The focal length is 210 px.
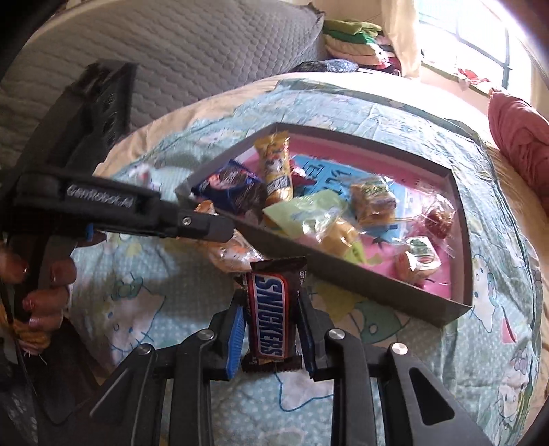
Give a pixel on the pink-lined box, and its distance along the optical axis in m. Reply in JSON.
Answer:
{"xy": [360, 281], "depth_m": 0.140}

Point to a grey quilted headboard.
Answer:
(171, 51)

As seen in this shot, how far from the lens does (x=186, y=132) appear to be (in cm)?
37.0

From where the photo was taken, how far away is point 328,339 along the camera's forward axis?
73 millimetres

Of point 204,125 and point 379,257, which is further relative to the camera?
point 204,125

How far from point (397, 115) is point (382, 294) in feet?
1.673

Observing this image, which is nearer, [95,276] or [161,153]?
[95,276]

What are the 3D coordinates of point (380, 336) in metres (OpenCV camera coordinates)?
(0.079, 0.070, 0.128)

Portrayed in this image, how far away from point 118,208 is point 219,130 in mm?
376

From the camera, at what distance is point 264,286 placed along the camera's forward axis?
97 mm

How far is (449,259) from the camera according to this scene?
0.147 metres

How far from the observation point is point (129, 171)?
1.016 feet

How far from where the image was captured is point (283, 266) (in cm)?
10.2

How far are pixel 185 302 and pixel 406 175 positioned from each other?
313mm

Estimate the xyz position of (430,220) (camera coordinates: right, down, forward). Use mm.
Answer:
(154, -20, 162)

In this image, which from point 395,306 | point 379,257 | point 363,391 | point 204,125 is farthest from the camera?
point 204,125

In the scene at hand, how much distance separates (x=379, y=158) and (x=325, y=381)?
293 millimetres

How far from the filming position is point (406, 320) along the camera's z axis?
0.432 ft

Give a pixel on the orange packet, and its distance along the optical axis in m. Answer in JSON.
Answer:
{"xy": [233, 254], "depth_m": 0.143}

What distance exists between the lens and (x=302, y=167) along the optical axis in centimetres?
26.6
